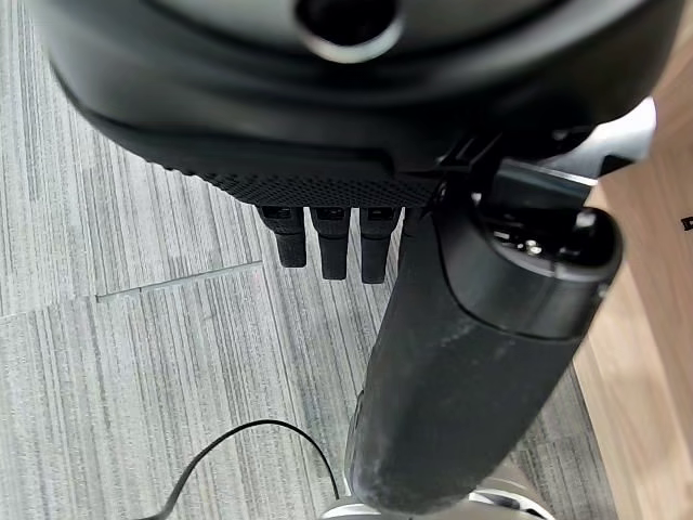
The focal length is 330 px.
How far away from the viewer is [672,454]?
478 mm

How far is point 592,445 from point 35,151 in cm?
113.1

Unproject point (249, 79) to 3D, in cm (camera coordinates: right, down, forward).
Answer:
(-1.7, -2.9, 5.0)

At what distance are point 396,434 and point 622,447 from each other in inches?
24.24

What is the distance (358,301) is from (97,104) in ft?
1.72

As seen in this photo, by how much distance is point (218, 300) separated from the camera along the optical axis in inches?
22.61

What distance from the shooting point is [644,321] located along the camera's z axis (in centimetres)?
51.3

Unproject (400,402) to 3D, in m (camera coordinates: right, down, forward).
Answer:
(0.010, 0.032, 0.081)

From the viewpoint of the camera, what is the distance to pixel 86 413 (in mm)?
541

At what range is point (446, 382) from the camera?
7.3 cm

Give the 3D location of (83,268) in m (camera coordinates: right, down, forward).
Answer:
(-0.490, -0.007, 0.578)

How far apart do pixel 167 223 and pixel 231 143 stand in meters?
0.63

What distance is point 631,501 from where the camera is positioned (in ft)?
1.68

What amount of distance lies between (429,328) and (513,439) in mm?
36

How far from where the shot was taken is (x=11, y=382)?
54.2 centimetres

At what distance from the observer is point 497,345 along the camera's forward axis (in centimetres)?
6.4

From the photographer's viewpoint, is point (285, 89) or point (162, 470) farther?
point (162, 470)

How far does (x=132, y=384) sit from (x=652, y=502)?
0.83 meters

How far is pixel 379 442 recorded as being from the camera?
3.54 inches

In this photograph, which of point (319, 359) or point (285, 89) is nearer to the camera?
point (285, 89)

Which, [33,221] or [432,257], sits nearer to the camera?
[432,257]
